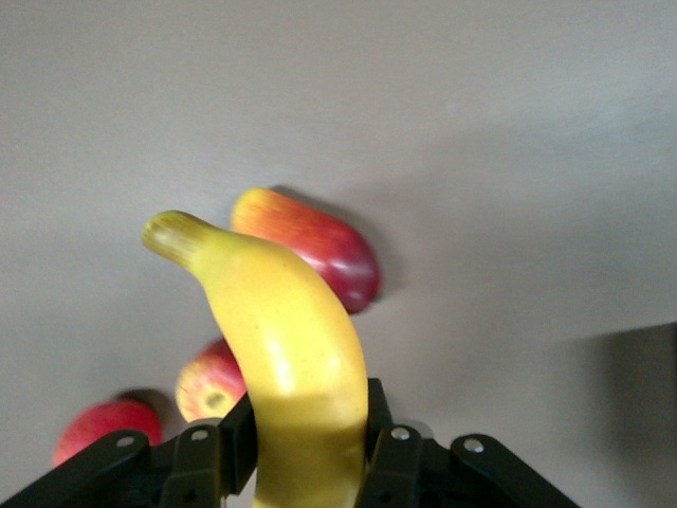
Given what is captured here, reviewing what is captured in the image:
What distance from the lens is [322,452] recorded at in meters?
0.118

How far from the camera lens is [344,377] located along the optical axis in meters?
0.120

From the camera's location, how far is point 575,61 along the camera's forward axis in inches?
11.11

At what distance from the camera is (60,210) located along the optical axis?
1.111ft

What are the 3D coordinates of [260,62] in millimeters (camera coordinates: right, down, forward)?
(-60, -145, 302)

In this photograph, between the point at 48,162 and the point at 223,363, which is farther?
the point at 48,162

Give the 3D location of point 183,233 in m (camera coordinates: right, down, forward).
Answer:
(-0.052, -0.008, 0.133)

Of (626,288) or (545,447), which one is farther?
(545,447)

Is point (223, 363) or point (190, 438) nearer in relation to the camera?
point (190, 438)

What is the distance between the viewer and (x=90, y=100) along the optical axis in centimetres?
31.9

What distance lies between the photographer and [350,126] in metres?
0.304

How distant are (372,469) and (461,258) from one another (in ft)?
0.793

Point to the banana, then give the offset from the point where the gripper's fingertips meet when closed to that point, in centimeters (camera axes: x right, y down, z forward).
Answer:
(276,349), offset (-0.8, -3.6, -4.6)

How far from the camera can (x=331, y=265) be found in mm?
271

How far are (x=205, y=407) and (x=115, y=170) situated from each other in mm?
200

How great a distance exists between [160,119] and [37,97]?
4.06 inches

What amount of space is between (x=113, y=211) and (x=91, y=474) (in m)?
0.285

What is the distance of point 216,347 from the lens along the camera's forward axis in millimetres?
306
